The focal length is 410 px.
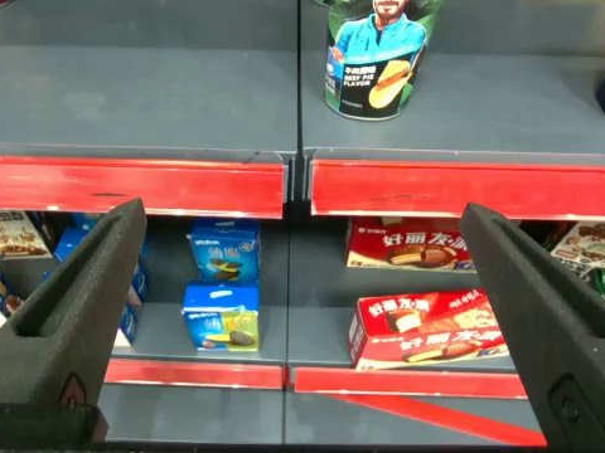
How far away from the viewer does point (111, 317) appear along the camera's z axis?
93 millimetres

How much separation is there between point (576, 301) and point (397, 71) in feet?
0.728

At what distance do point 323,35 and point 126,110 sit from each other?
19.1 cm

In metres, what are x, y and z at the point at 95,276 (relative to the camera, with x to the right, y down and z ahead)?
(-0.044, 0.011, 0.086)

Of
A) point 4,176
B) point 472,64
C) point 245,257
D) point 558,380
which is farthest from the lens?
point 245,257

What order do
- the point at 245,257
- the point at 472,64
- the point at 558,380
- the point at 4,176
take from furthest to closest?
the point at 245,257
the point at 472,64
the point at 4,176
the point at 558,380

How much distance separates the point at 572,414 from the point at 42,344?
0.097 metres

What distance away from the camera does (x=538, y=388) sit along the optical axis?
90 mm

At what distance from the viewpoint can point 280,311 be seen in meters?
0.634

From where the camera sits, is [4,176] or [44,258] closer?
[4,176]

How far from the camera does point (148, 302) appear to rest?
0.621 m

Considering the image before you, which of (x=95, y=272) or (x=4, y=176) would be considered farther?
(x=4, y=176)

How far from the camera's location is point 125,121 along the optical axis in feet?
0.993

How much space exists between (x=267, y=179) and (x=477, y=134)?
0.152 m

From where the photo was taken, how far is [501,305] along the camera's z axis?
0.346 feet

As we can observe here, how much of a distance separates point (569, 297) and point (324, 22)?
1.236 feet

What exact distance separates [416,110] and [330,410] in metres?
0.518

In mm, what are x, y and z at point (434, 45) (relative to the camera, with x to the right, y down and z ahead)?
(116, -160, 371)

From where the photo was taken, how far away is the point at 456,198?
29.3 cm

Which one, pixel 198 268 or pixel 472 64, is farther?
pixel 198 268

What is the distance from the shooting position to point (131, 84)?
1.080 ft

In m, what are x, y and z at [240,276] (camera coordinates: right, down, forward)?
(-0.095, 0.075, 0.623)

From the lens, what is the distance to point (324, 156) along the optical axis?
11.41 inches
